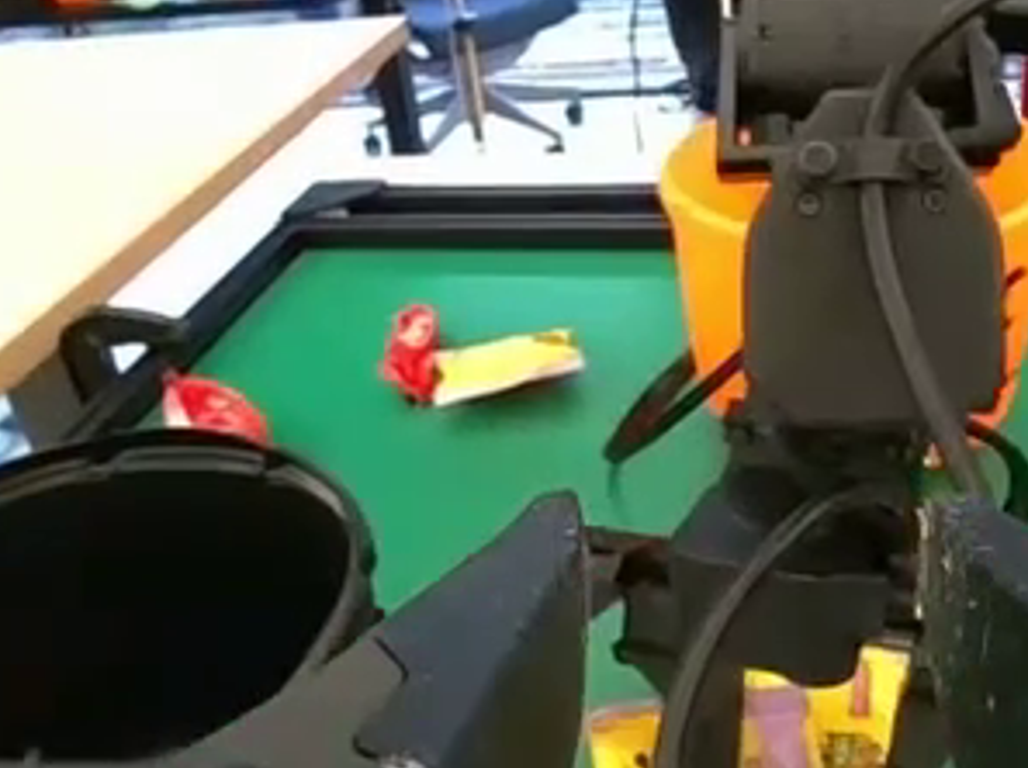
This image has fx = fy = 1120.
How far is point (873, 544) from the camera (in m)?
0.286
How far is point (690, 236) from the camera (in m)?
0.473
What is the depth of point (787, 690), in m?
0.408
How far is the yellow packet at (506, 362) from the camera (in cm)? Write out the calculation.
Real size ≈ 7.3 cm
Opposite edges: (439, 378), (574, 348)
Size in the image = √((574 − 439)² + (378 − 348)²) = 138 px
Depth = focal length × real size ÷ size in the image = 1120 × 7.3 ÷ 138 = 59.2 cm
